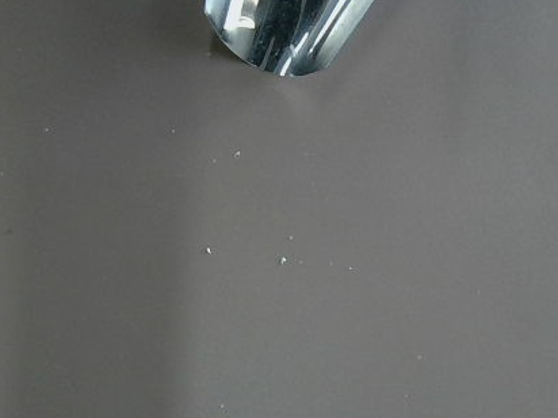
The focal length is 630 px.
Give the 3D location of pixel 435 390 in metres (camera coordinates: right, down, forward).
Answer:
(0.087, 0.101, 0.346)

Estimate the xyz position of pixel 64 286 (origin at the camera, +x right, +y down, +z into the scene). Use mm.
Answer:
(-116, 42, 347)

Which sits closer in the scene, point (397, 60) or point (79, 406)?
point (397, 60)

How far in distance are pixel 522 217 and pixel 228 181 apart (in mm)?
161

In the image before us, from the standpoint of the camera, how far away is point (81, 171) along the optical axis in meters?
0.341

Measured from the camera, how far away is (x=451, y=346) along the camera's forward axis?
1.127 ft

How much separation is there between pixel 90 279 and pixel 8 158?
7.7cm

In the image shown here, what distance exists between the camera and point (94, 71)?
335 mm

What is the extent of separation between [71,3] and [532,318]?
11.82 inches

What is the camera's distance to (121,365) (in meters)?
0.351

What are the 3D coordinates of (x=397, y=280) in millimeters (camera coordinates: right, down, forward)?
(65, 39, 341)

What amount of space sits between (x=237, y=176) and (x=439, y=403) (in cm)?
16.9

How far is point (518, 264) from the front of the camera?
33.7 centimetres

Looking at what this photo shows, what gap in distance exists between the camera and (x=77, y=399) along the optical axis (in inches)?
13.91

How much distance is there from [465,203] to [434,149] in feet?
0.112

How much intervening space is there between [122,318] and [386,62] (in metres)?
0.199

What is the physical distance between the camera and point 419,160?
33.4 centimetres

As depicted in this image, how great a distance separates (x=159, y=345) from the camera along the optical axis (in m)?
0.349

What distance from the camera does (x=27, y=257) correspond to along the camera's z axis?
34.6 centimetres
